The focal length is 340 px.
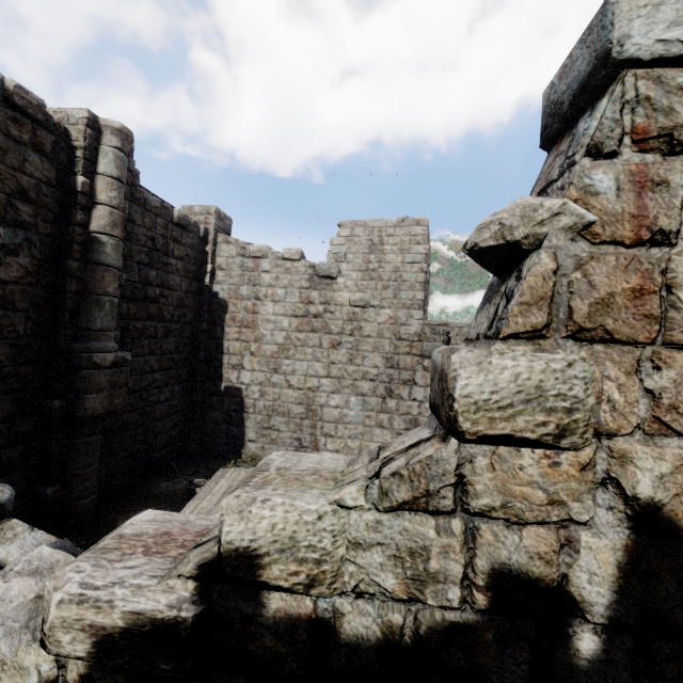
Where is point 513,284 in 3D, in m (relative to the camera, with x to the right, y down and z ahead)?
(0.96, -0.32, 1.90)

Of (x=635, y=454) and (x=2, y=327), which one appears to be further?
(x=2, y=327)

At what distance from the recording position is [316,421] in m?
11.2

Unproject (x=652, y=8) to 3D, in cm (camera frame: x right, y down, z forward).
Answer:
(153, -164, 168)

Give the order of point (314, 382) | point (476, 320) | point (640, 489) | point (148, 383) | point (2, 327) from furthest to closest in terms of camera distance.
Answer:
point (314, 382) → point (148, 383) → point (2, 327) → point (476, 320) → point (640, 489)

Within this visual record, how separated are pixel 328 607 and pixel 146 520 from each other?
5.16ft

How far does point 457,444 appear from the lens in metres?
1.77

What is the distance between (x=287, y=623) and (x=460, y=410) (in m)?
1.47

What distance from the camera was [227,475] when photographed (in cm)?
746

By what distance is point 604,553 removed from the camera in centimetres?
169

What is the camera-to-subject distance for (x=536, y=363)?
5.61 feet

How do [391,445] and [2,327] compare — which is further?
[2,327]

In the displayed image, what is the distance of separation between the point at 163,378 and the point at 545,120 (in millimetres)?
10415

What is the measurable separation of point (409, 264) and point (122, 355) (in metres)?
11.9

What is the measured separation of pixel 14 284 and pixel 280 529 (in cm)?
694

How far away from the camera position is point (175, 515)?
263 cm

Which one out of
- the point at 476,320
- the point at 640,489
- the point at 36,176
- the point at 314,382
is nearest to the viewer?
the point at 640,489

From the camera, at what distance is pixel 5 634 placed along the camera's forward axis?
1.97 meters

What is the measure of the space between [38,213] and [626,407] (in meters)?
8.63

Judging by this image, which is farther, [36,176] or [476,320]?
[36,176]

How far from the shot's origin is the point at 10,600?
2023mm

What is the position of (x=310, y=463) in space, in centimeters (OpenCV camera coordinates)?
(-22, 85, 238)

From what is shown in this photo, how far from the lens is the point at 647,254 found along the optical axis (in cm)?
170
